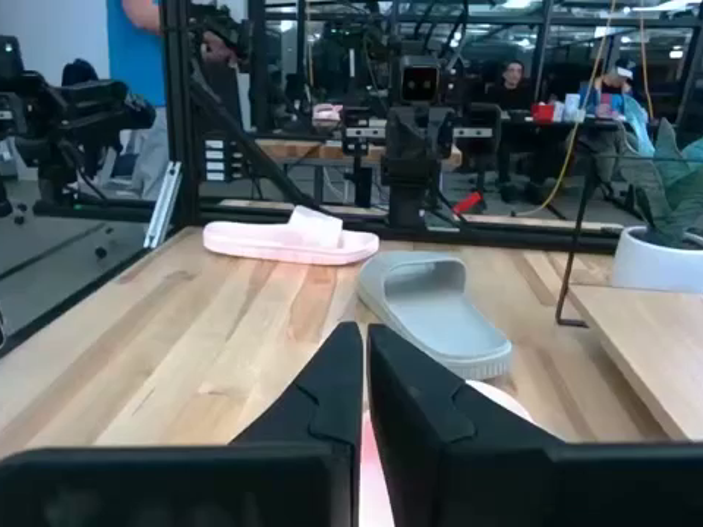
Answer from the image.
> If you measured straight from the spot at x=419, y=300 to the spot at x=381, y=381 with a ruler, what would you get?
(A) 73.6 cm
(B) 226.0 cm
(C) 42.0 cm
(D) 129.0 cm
C
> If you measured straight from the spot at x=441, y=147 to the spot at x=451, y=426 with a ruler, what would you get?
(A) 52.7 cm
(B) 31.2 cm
A
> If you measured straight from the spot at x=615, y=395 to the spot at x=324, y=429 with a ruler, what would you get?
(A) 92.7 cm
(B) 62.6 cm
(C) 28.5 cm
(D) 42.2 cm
D
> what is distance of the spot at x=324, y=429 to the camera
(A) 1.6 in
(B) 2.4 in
B
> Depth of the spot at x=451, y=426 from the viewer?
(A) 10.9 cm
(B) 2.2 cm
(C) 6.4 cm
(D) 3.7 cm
C
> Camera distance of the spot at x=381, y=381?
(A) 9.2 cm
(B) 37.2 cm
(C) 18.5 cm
A
